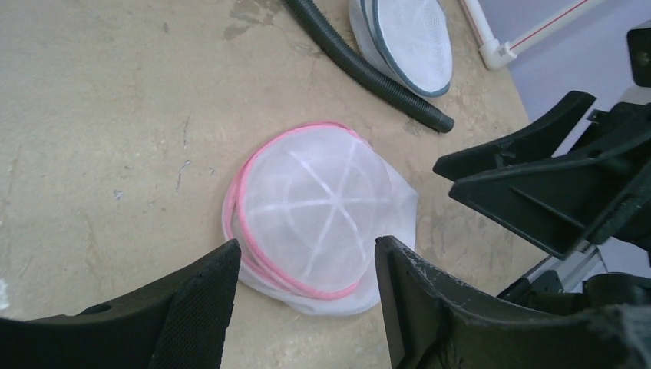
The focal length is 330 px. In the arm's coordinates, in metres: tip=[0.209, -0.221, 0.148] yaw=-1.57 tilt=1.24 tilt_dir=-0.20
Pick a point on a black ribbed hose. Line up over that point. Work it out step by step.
Black ribbed hose: pixel (362, 72)
Spot straight below the gripper: (227, 271)
Error right in the image ~ 0.125 m
Error up in the image ~ 0.233 m
Image right, in the arm's axes = (cos(yaw), sin(yaw)) = (cos(-1.57), sin(-1.57)) = (0.001, -1.000)
Image up, in the arm's axes = (-sin(yaw), cos(yaw)) = (1.000, 0.001)
Move = error right * image right + error up * image up = 0.125 * (0.001, -1.000) + 0.233 * (1.000, 0.001) = (0.233, -0.125) m
Target = tip + move = (0.209, -0.221) + (0.233, -0.125) = (0.442, -0.346) m
Length of the move = sqrt(0.233**2 + (-0.125)**2) = 0.264 m
Lined up before the move (within 0.02 m)? 0.264 >= 0.02, so no
